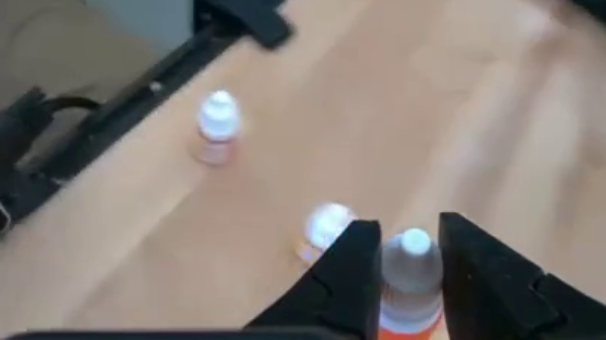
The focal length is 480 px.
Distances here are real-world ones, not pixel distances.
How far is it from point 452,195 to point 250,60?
141 mm

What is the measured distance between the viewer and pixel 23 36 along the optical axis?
54.2 centimetres

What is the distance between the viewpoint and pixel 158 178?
240mm

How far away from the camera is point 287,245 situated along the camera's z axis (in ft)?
0.778

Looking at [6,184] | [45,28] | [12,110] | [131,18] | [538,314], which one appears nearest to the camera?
[538,314]

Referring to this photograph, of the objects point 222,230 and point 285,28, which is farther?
point 285,28

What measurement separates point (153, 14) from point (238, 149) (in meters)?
1.242

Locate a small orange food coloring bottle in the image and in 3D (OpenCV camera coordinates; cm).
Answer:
(403,324), at (2.2, 3.4, 10.4)

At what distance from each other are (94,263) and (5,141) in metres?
0.060

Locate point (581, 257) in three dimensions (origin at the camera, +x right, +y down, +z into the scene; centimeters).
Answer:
(16.4, 5.2, 26.9)

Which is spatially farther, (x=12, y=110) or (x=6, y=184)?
(x=6, y=184)

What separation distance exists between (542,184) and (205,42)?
0.733ft

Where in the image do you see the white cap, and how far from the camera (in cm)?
(413, 269), 9.8 cm

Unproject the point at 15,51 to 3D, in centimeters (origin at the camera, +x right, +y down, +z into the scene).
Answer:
(-29.7, -12.5, 53.5)

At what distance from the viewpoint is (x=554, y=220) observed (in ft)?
0.911

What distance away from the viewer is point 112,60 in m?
0.545

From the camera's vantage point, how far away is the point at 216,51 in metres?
0.286

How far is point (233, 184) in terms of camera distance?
0.810ft

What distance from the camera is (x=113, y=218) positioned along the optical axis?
0.746 feet
